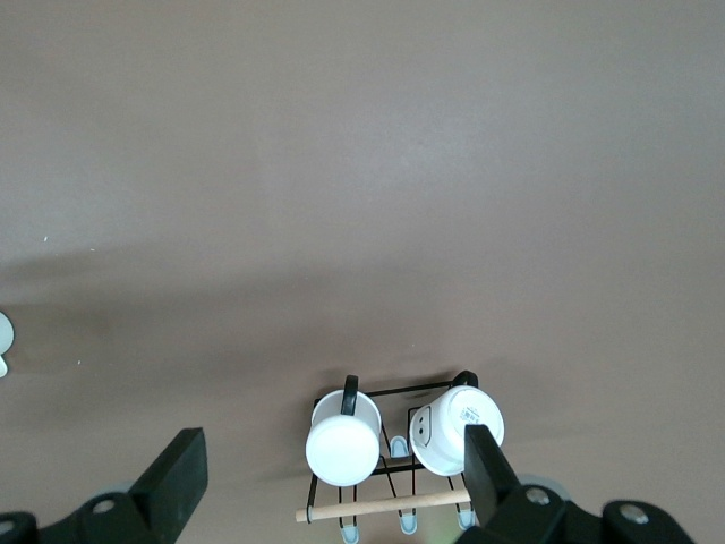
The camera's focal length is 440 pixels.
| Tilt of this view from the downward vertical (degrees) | 9° |
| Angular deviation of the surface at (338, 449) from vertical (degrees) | 85° |
